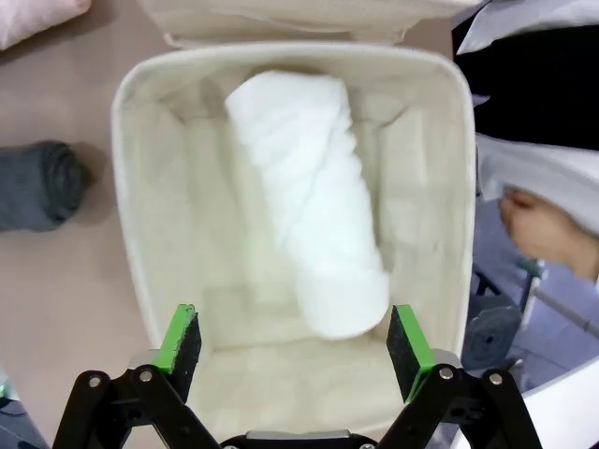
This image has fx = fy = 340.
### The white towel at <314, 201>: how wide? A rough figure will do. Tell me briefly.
Maybe 8 cm.

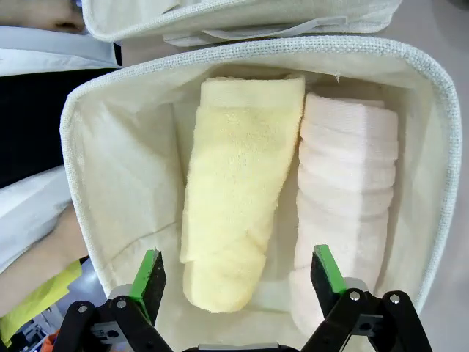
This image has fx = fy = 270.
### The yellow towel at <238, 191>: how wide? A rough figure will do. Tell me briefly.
Maybe 7 cm.

